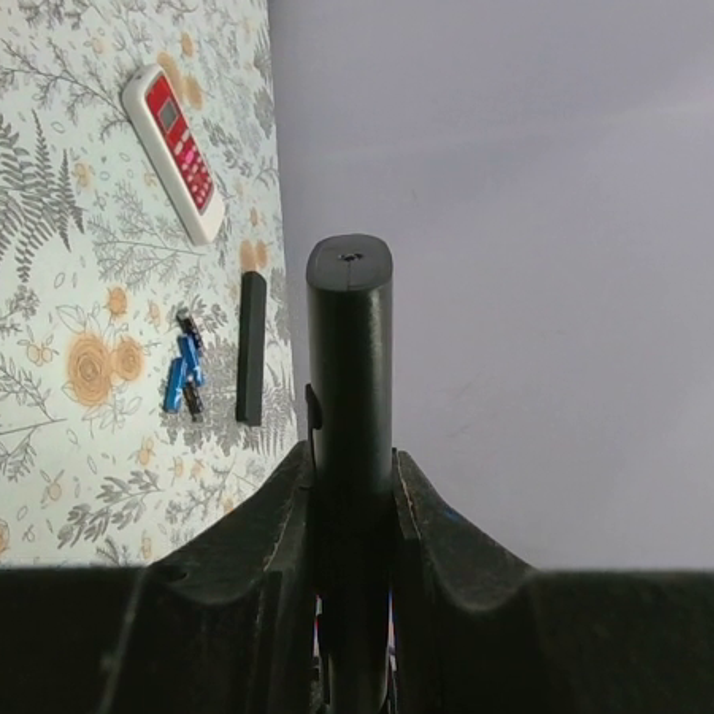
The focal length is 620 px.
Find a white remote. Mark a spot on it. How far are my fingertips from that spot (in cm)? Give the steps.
Where the fingertips would meet: pixel (354, 461), depth ≈ 14.9 cm
White remote: pixel (148, 99), depth ≈ 43.4 cm
Ahead = object depth - fingertip depth = 43.4 - 14.9 = 28.5 cm
Right of the fingertips ≈ -14.8 cm
Down from the fingertips ≈ -22.0 cm
Total distance = sqrt(ahead^2 + right^2 + down^2) = sqrt(28.5^2 + (-14.8)^2 + (-22.0)^2) = 38.9 cm
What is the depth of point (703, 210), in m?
0.68
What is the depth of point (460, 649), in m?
0.05
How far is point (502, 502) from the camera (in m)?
0.74
